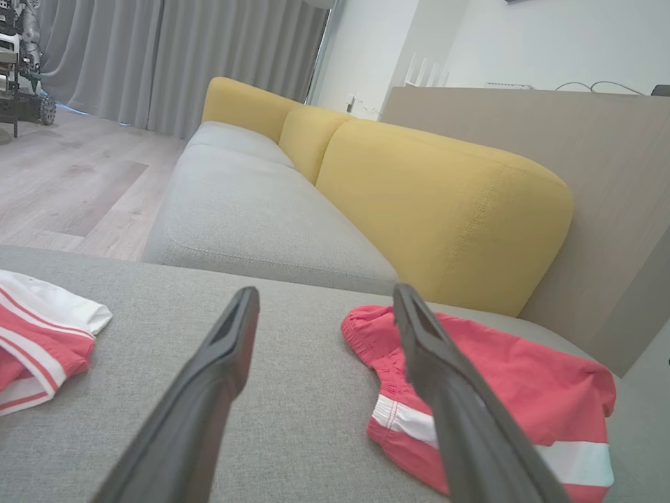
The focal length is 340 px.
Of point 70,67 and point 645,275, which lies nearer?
point 645,275

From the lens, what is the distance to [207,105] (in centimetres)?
235.4

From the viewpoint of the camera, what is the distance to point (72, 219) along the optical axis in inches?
45.56

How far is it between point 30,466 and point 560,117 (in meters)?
1.12

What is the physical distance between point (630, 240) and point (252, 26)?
3.21 meters

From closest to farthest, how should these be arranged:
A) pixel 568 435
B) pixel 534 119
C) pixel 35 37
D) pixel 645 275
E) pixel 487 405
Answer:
pixel 487 405, pixel 568 435, pixel 645 275, pixel 534 119, pixel 35 37

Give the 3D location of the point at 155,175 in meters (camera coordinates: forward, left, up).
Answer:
(1.879, 1.028, 0.432)

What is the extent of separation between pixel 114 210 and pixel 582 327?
1579 mm

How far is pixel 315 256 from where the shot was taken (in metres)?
0.71

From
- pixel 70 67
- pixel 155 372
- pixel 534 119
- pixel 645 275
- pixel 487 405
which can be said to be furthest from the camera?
pixel 70 67

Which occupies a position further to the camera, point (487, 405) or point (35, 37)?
point (35, 37)

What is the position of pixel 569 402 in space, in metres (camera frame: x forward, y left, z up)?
(0.323, -0.217, -0.141)

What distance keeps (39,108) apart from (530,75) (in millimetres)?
2727

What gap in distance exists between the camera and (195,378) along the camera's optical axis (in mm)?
70

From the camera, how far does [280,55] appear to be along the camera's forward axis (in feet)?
9.96

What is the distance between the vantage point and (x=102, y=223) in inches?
47.32

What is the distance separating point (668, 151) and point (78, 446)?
96.4 centimetres

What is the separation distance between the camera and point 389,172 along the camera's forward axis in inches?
40.31

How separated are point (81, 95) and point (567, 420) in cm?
364.4

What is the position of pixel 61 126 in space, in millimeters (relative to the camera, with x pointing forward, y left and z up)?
(2162, 1865, 847)

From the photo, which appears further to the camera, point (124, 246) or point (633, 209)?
point (124, 246)

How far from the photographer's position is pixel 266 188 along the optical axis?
0.97m

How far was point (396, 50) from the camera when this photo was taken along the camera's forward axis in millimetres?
1750
